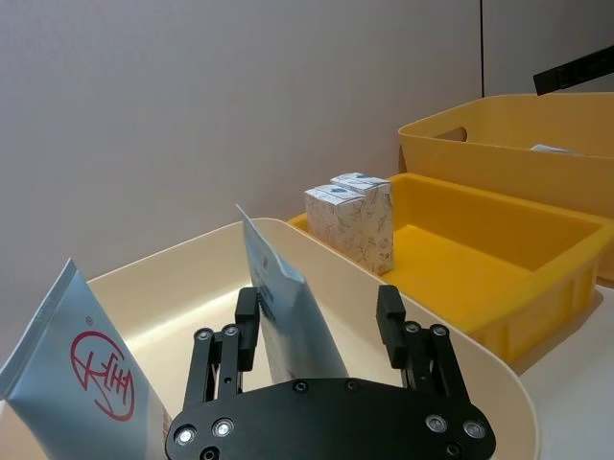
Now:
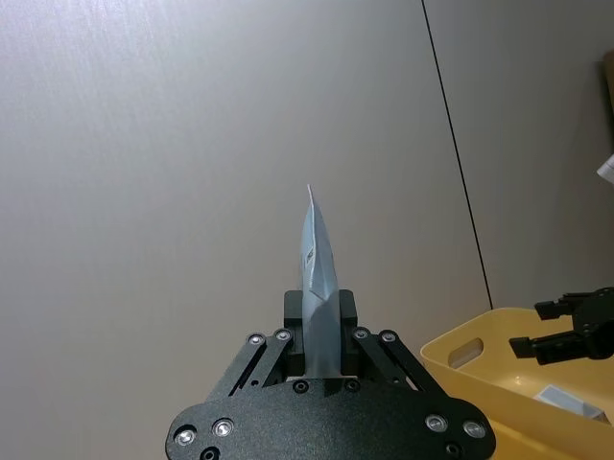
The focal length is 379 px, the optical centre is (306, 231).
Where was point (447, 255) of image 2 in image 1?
[443, 19]
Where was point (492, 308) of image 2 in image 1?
[483, 96]
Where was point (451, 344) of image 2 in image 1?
[432, 129]
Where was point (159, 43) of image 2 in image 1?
out of view
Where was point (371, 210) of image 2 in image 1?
out of view
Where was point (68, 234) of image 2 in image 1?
out of view
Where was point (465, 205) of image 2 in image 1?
out of view
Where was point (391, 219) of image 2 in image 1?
out of view
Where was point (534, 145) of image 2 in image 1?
out of view
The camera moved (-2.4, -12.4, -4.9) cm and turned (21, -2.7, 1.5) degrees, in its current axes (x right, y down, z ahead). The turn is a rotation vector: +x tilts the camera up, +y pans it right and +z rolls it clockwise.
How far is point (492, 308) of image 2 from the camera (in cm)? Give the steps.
Match in image 1: (483, 96)
Lens distortion: small
Without the rotation = (483, 96) rotated by (-21, 2.7, -1.5) degrees = (492, 234)
Shift in y = 234 - 308 = -74 px
Pixels from centre = 234 - 231 = 3 px
Depth = (focal length × move down - pixels from centre × move ahead) / shift = (379 × (-12.4) - 3 × (-4.9)) / (-74) = (-4699.6 - (-14.7)) / (-74) = -4684.9 / (-74) = 63.3 cm
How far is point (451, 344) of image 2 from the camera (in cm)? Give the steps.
Match in image 1: (432, 129)
Lens distortion: small
Without the rotation = (432, 129) rotated by (-21, 2.7, -1.5) degrees = (447, 266)
Shift in y = 266 - 344 = -78 px
Pixels from centre = 266 - 231 = 35 px
Depth = (focal length × move down - pixels from centre × move ahead) / shift = (379 × (-12.4) - 35 × (-4.9)) / (-78) = (-4699.6 - (-171.5)) / (-78) = -4528.1 / (-78) = 58.1 cm
